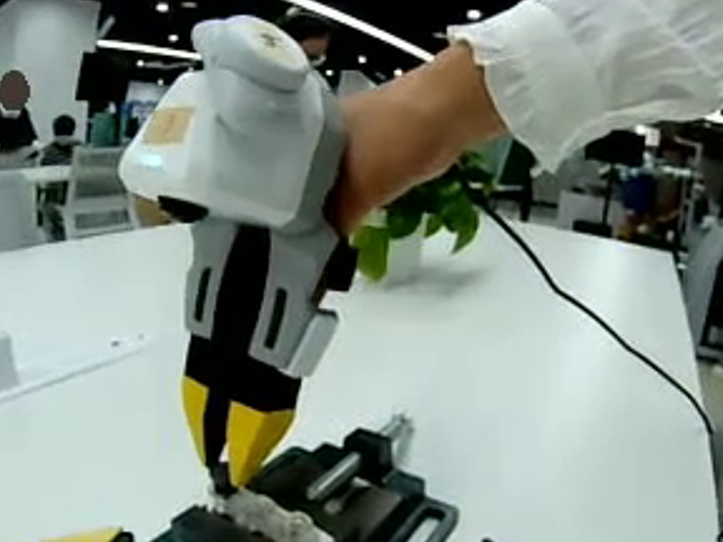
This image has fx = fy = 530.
How far apart, point to point, are the surface at (x=498, y=51) and the surface at (x=530, y=31), in m? Answer: They're about 0.019 metres apart.
How far away from the viewer does the surface at (x=530, y=31) sit, in m? Answer: About 0.226 metres.
From the camera's point of view, which is nearer: the surface at (x=36, y=94) or the surface at (x=430, y=520)? Answer: The surface at (x=430, y=520) sits closer.
How far does the surface at (x=661, y=513) lie from the point of view of this shot, in m? Answer: Close to 0.317 metres.
Report the depth value at the surface at (x=498, y=51). Answer in m. Answer: Around 0.230 metres.
Quick one: depth of the surface at (x=272, y=189), in m? Answer: The camera is 0.195 metres from the surface at (x=272, y=189).
Need depth of the surface at (x=320, y=179) from the camera. Answer in m. Answer: The depth is 0.211 metres.
